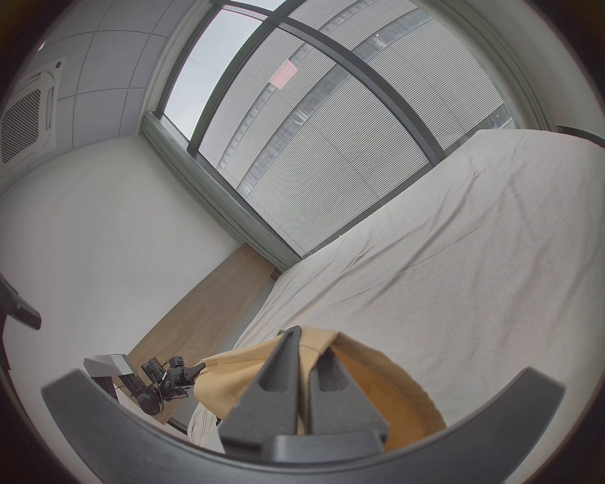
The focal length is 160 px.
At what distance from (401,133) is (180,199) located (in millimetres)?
1887

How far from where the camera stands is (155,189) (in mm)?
1158

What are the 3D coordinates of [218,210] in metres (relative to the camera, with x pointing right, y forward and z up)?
(-0.766, 1.394, 0.300)

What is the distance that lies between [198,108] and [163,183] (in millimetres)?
833

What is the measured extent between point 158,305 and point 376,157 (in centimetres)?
172.1

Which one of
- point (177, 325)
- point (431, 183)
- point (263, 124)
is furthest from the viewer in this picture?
point (263, 124)

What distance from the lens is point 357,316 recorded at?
451 millimetres

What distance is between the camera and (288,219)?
142.9 centimetres

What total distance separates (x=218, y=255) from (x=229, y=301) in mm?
425

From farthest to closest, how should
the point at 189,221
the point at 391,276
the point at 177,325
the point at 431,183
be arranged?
the point at 189,221 > the point at 177,325 > the point at 431,183 > the point at 391,276

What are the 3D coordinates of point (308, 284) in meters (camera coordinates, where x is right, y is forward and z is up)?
(0.036, 0.917, -0.236)

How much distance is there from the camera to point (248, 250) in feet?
4.887

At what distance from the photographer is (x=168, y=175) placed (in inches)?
52.14

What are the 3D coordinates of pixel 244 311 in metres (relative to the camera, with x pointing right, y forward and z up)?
(-0.433, 1.130, -0.511)

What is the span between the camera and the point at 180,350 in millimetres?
717

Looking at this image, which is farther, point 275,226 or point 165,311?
point 275,226

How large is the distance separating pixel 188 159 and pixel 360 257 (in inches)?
65.60

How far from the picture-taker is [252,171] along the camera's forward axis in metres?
1.330

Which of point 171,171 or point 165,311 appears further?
point 171,171

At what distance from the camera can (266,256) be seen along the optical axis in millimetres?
1508

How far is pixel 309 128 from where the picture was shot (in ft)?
3.359

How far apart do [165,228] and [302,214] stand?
114.5 cm

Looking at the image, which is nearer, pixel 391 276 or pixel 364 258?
pixel 391 276
